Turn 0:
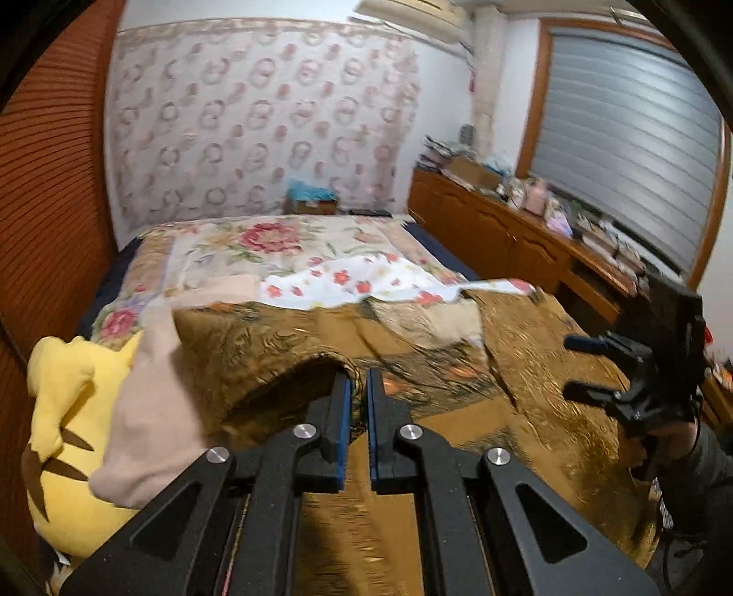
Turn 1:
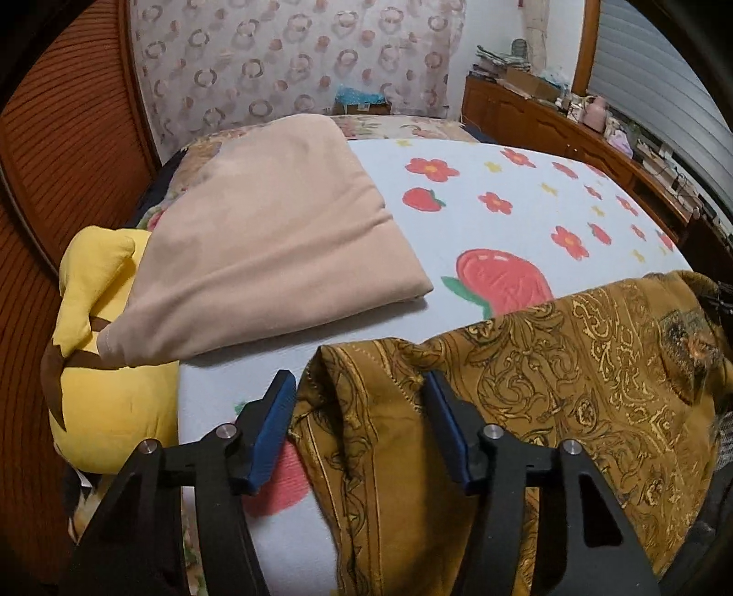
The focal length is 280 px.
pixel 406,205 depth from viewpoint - 8.2 inches.
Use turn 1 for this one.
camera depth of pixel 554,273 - 6.7 inches.
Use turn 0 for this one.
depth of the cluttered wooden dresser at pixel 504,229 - 56.7 inches.
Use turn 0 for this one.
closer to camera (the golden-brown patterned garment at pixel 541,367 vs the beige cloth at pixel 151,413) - The beige cloth.
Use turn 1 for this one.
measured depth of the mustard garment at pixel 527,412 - 4.1 inches.
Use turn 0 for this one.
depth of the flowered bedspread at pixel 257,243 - 42.5 inches.
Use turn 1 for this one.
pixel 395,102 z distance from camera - 64.7 inches.
